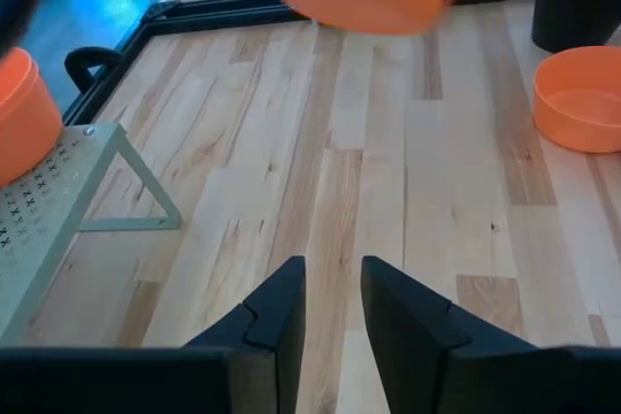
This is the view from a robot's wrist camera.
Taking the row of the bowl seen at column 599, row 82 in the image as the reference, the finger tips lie below it.
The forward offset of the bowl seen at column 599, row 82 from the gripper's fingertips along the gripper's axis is 0.315 meters.
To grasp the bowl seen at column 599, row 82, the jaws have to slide right.
